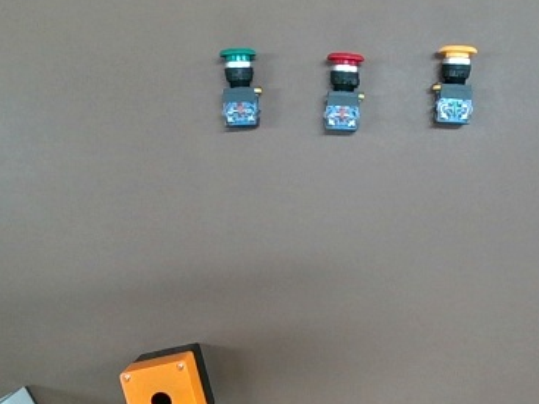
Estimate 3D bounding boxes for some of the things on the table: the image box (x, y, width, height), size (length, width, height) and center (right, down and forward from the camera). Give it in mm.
1. small toy figure: [432, 46, 45, 80], [79, 39, 29], [190, -122, 585] mm
2. small toy figure: [325, 51, 39, 81], [78, 34, 27], [78, -114, 600] mm
3. small toy figure: [219, 47, 42, 81], [78, 35, 27], [-28, -117, 612] mm

